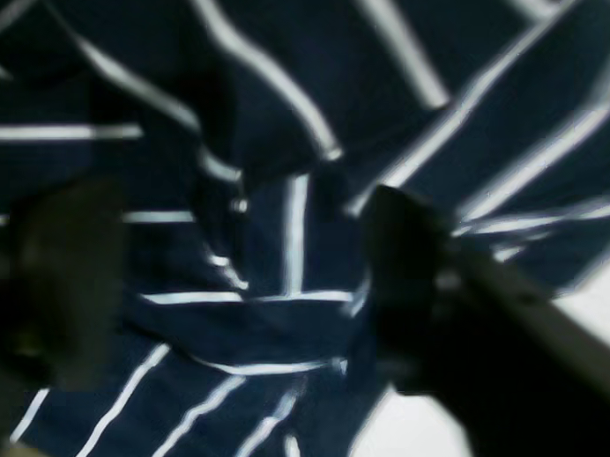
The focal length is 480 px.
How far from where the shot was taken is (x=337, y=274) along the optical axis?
0.559 ft

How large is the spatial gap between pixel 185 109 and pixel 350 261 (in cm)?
7.4

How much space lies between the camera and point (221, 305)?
0.160 meters

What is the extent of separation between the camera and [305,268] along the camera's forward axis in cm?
16.4

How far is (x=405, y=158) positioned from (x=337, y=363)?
0.080 metres

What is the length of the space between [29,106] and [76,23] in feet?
0.094

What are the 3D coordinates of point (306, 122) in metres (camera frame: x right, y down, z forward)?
(0.000, -0.032, 0.151)

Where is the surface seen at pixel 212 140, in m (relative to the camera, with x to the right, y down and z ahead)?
(-0.029, -0.027, 0.147)

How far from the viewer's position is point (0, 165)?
14.4 cm

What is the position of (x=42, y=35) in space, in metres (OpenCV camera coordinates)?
(-0.075, -0.055, 0.132)

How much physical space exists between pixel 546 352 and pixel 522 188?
119 mm

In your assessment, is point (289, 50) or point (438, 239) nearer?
point (438, 239)

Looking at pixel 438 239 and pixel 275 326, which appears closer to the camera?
pixel 438 239

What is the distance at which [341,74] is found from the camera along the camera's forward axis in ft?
0.487

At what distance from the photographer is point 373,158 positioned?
0.160 metres

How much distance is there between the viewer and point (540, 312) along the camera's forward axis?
0.232 ft

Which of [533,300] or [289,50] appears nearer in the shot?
[533,300]

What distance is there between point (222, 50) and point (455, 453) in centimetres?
19.6

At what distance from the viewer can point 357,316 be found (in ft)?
0.587

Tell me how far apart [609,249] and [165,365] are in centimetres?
16.3

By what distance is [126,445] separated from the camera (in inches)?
7.42
